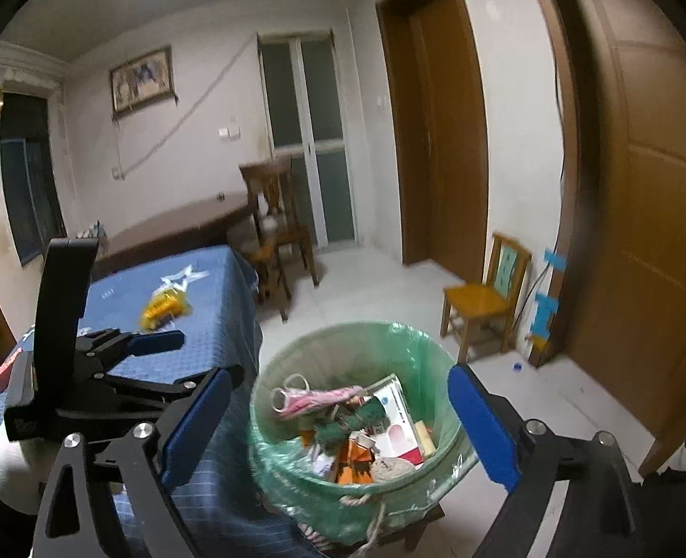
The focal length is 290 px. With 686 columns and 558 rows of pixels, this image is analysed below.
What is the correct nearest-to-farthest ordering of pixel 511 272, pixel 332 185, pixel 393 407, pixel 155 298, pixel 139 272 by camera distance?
pixel 393 407 → pixel 155 298 → pixel 139 272 → pixel 511 272 → pixel 332 185

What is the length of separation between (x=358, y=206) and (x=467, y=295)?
1.577 m

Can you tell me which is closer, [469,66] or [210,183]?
[469,66]

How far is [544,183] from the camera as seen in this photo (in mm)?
841

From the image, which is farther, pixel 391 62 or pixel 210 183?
pixel 210 183

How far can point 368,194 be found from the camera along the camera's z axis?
2507 mm

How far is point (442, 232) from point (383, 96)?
3.617 feet

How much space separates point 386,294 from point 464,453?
64.97 inches

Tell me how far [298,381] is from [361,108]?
2.431 m

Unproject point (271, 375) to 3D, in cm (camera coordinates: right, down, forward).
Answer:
(-8.5, 11.4, 32.1)

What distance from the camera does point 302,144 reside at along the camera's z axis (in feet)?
7.297

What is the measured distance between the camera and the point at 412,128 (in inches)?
69.36

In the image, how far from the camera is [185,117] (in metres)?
1.767

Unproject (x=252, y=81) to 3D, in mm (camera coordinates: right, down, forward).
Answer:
(-725, -1600, 1823)

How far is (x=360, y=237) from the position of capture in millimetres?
2690

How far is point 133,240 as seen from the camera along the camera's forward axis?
1.172m

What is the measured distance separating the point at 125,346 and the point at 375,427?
289 mm

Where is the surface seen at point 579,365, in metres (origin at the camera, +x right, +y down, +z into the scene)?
(1.127, 0.393, 0.962)

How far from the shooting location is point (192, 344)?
14.68 inches

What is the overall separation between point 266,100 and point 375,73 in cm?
88.6

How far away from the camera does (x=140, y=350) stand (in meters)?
0.107

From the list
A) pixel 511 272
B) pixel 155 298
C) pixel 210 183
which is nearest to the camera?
pixel 155 298

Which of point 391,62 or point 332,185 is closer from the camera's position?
point 391,62
